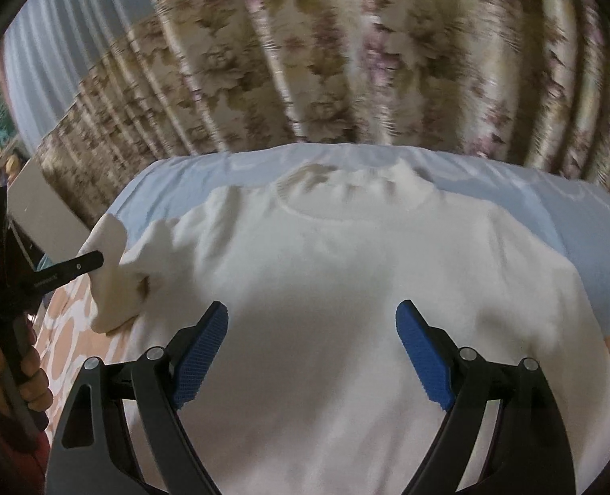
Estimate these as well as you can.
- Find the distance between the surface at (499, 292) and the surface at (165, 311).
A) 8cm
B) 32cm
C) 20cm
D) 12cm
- B
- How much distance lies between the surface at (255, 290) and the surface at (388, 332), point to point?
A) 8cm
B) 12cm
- B
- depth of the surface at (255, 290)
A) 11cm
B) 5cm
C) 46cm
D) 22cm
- D
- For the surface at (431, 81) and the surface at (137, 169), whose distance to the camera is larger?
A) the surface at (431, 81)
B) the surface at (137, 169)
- B
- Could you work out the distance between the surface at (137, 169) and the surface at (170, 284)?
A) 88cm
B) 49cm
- A
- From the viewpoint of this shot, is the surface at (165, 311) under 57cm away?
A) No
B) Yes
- B
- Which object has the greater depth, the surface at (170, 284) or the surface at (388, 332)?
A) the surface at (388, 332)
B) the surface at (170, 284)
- B
